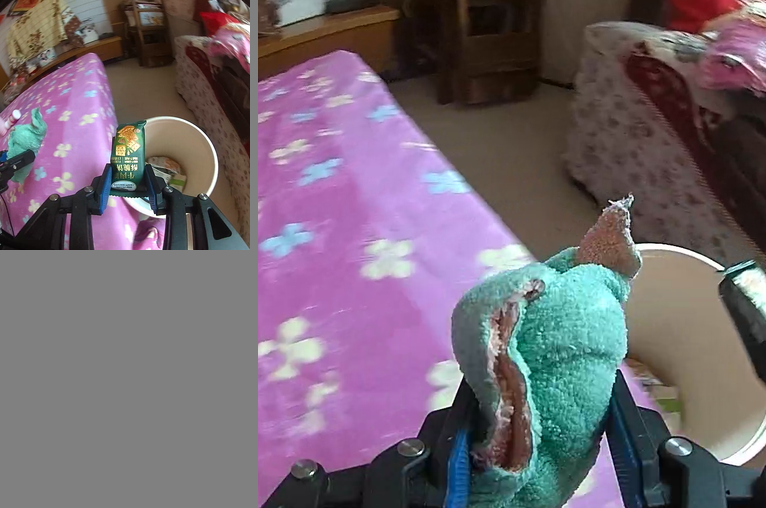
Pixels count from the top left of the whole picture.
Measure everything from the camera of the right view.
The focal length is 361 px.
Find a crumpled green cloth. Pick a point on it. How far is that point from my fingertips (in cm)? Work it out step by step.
Where the fingertips would meet: at (538, 382), depth ~ 13.1 cm
Crumpled green cloth: at (557, 355), depth ~ 9.3 cm
Forward = object depth - fingertip depth = 9.3 - 13.1 = -3.8 cm
Right of the fingertips ~ 0.5 cm
Down from the fingertips ~ -1.7 cm
Total distance = sqrt(forward**2 + right**2 + down**2) = sqrt((-3.8)**2 + 0.5**2 + (-1.7)**2) = 4.2 cm
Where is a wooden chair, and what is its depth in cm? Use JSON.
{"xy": [482, 3], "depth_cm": 101.5}
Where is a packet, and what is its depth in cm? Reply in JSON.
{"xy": [753, 305], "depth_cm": 17.6}
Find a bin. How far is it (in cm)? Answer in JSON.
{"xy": [691, 332], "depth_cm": 48.1}
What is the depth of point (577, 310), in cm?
9.6
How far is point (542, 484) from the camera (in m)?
0.088
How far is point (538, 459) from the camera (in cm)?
8.9
